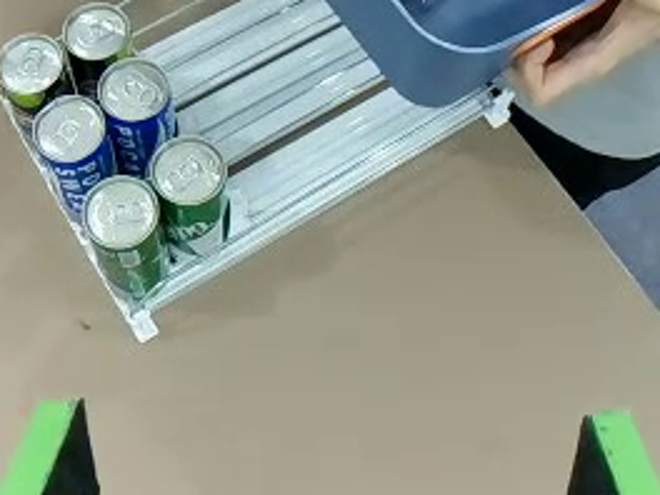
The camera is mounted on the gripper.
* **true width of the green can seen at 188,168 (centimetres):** 4.4
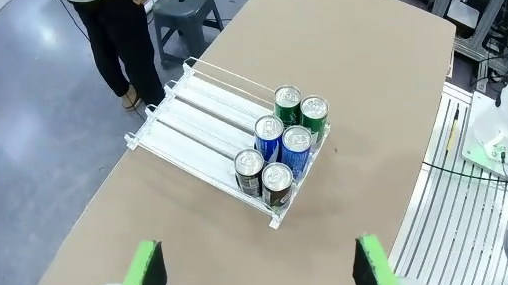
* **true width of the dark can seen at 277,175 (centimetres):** 4.6
